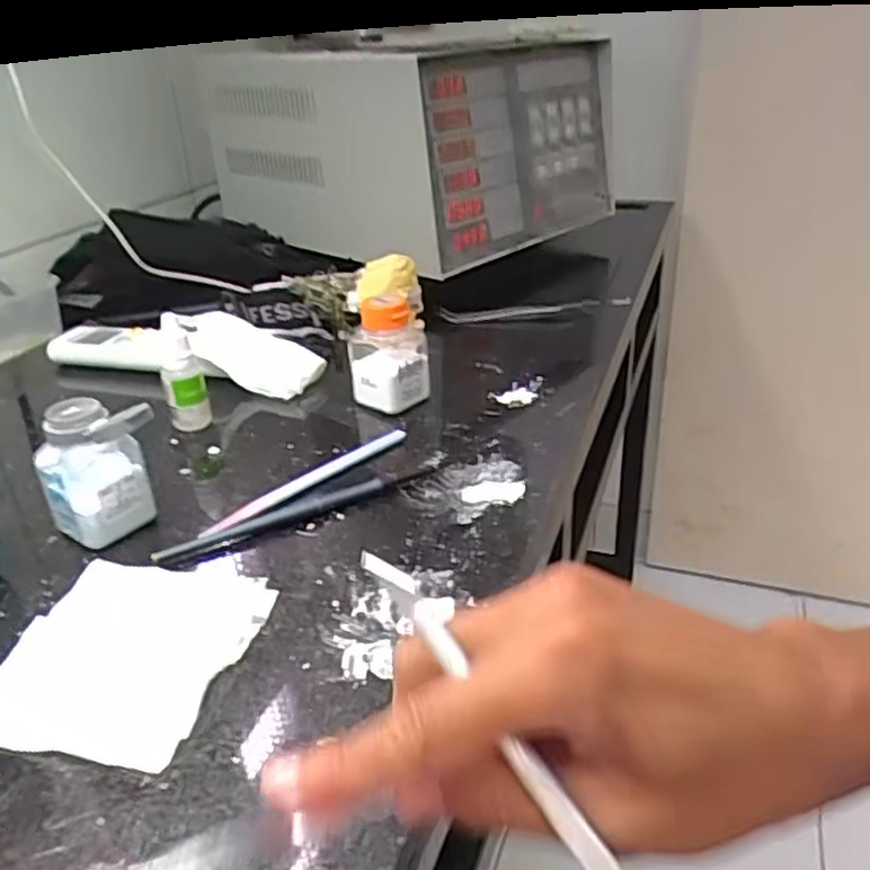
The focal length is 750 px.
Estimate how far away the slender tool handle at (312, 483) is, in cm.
43.1
